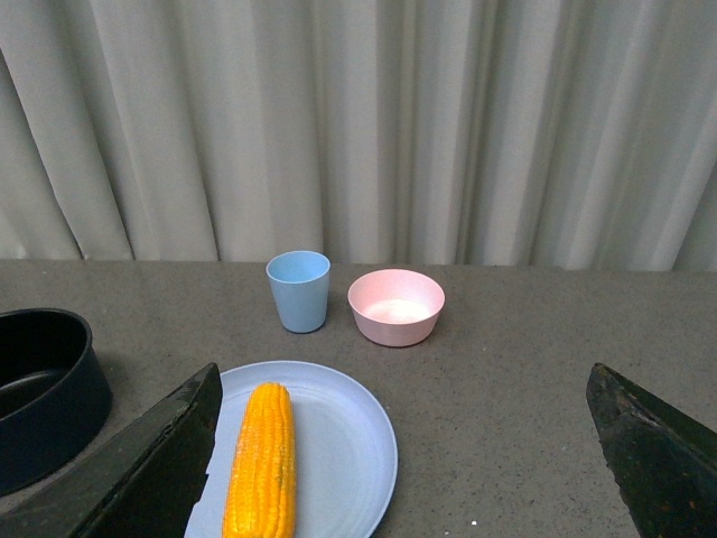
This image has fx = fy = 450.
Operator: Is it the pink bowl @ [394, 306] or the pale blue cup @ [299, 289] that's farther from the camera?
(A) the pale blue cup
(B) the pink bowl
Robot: (B)
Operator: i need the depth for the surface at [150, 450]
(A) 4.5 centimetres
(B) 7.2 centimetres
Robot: (B)
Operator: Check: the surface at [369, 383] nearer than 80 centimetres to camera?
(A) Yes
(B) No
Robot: (A)
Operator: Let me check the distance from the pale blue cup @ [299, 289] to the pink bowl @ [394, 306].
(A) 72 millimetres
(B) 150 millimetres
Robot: (B)
